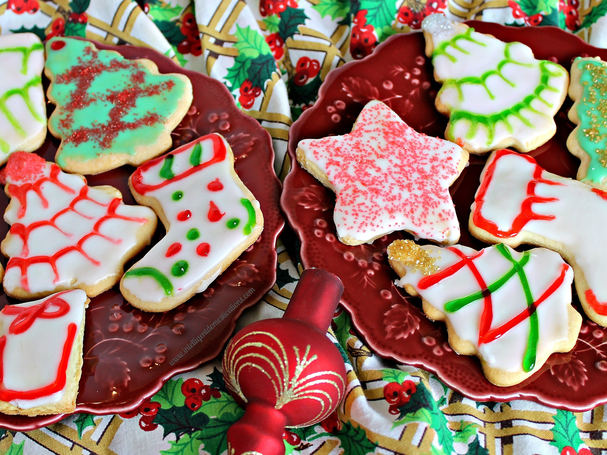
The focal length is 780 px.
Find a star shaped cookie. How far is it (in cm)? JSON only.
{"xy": [387, 178], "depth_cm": 35.0}
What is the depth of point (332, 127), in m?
0.375
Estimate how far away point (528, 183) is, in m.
0.351
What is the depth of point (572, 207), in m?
0.345
